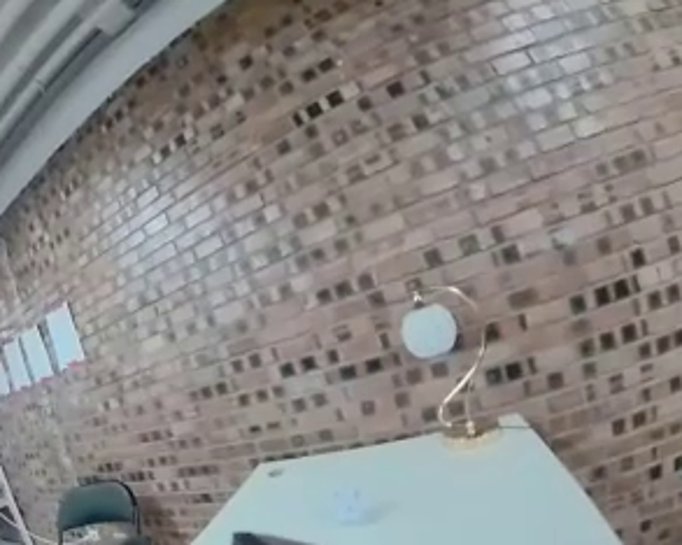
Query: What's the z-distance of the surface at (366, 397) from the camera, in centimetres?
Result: 108.4 centimetres.
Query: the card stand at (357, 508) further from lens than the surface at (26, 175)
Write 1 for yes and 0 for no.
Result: 0
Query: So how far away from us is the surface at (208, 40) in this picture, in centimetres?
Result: 124.4 centimetres.
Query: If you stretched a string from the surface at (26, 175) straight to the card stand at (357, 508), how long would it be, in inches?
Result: 83.9 inches.
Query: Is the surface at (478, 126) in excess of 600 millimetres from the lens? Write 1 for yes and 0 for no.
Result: 1
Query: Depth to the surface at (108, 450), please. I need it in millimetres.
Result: 1236 millimetres.
